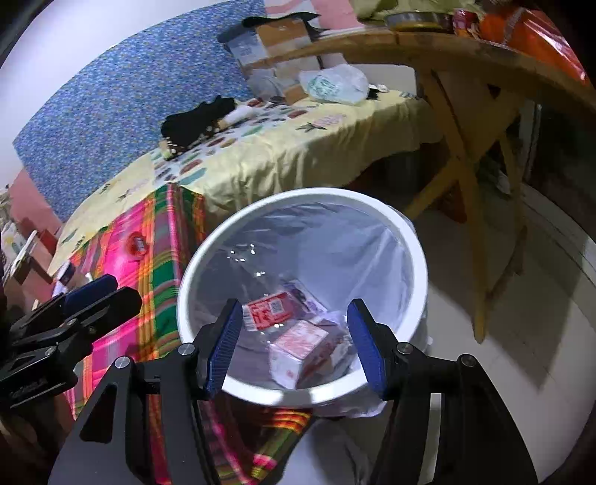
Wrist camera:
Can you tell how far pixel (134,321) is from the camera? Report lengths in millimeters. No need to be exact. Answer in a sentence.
From where the picture was taken, pixel (134,321) is about 215 mm away.
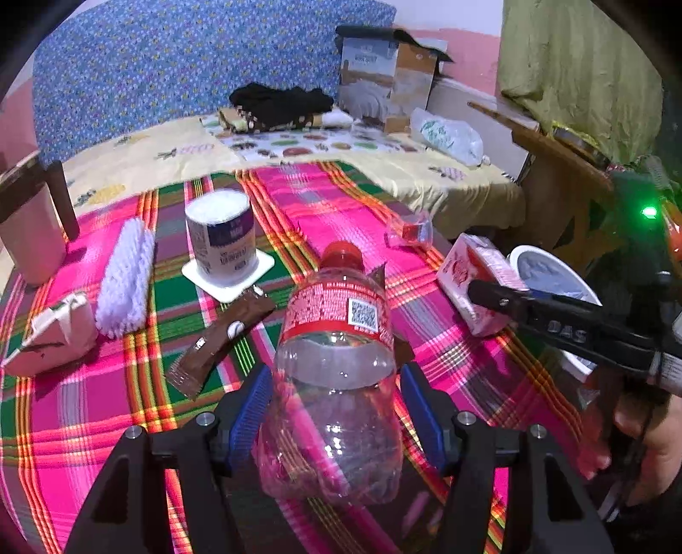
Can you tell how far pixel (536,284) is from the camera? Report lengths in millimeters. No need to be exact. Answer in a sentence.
From where the picture was taken, pixel (536,284) is about 350 mm away.
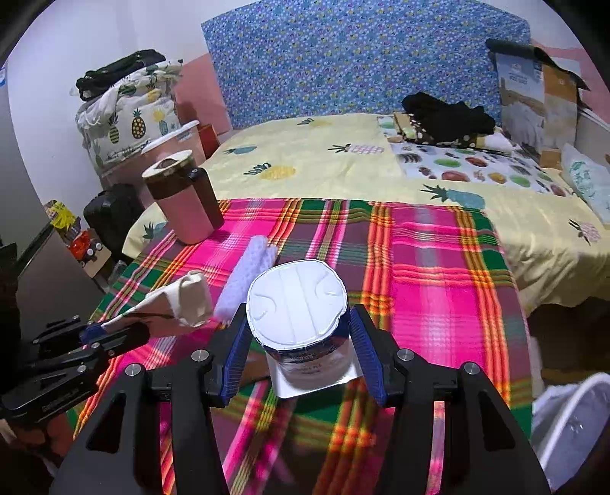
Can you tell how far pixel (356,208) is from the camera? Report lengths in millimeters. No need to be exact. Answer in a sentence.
From where the picture was taken, pixel (356,208) is about 329 mm away.
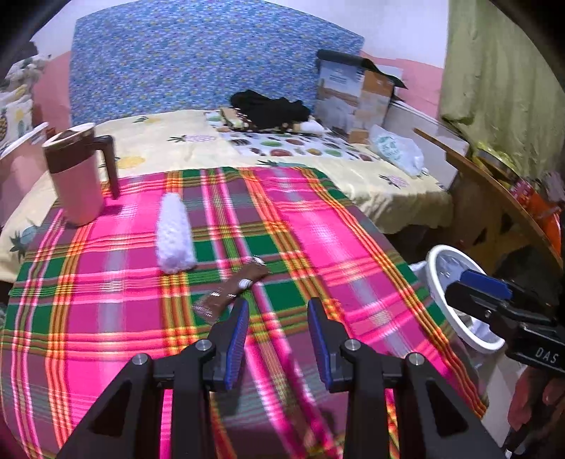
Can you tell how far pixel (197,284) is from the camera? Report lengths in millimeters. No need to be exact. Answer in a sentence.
From where the picture was taken, pixel (197,284) is about 205 mm away.
